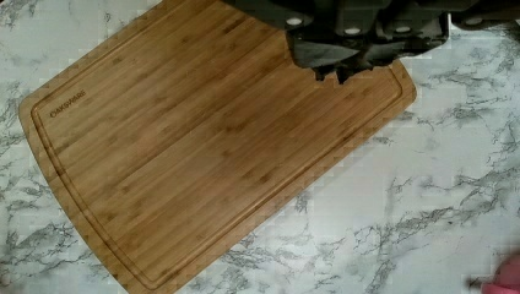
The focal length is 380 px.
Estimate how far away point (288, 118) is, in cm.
44.6
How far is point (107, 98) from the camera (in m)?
0.459
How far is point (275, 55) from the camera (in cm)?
46.1
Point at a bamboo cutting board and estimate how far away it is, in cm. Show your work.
Pixel: (202, 141)
Edges: (137, 20), (284, 204)
Apparent size = √((284 − 137)² + (204 − 20)²) = 236 px
Real size ≈ 29.3 cm
Depth = focal length × real size ÷ apparent size = 380 × 29.3 ÷ 236 = 47.2 cm
